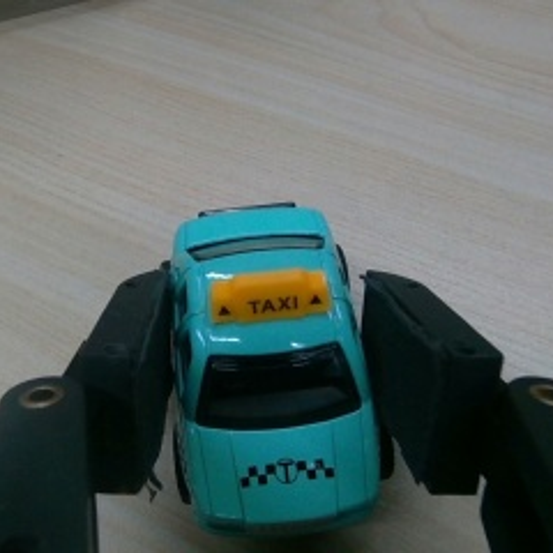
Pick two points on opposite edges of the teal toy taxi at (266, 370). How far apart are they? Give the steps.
Real size ≈ 2.9 cm
Opposite edges: (176, 376), (363, 364)
Size in the image = √((363 - 176)² + (376 - 364)²) = 187 px
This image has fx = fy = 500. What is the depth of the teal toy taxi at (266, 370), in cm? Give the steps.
Depth = focal length · real size / size in the image = 500 · 2.9 / 187 = 7.8 cm
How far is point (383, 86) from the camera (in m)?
0.16
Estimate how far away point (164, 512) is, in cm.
10.2
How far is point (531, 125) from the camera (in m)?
0.15
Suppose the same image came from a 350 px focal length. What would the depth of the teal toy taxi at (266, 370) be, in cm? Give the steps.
Depth = focal length · real size / size in the image = 350 · 2.9 / 187 = 5.4 cm
